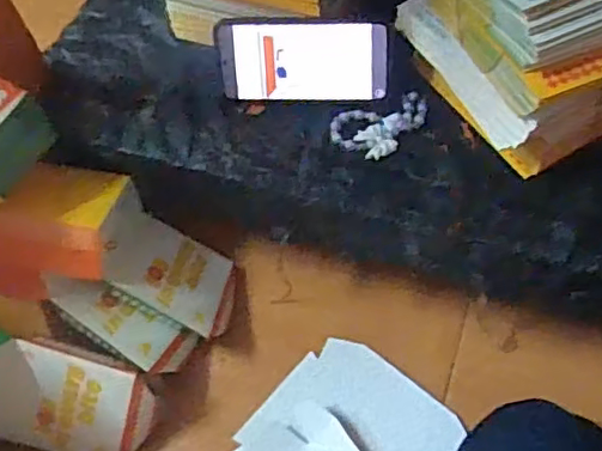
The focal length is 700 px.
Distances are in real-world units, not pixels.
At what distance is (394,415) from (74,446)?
0.929 ft

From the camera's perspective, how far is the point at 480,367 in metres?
0.66

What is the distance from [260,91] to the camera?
0.65 m

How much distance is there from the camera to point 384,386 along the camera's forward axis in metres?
0.65

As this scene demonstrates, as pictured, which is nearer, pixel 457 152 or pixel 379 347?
pixel 457 152

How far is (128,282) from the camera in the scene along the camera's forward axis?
24.84 inches

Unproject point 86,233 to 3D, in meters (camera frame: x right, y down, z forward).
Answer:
(-0.180, 0.006, 0.602)

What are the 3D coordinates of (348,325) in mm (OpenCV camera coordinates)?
(48, 97, 692)

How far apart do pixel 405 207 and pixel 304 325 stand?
182mm

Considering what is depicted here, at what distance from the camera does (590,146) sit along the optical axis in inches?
22.35

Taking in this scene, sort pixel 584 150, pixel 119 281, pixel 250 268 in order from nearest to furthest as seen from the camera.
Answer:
1. pixel 584 150
2. pixel 119 281
3. pixel 250 268

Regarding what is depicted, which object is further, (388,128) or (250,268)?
(250,268)

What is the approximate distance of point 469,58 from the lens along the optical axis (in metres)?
0.56

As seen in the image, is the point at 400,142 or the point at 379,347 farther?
the point at 379,347

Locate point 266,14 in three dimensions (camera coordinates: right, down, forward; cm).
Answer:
(-3.1, -19.4, 63.0)

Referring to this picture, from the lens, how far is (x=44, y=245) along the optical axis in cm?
65.3

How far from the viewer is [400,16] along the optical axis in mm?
620

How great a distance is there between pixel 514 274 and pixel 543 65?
180 mm

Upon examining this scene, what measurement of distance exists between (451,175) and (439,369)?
193mm

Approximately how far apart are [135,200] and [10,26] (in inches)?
7.49

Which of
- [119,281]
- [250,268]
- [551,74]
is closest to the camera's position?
[551,74]

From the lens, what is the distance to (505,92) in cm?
52.9

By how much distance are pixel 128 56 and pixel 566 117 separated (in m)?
0.42
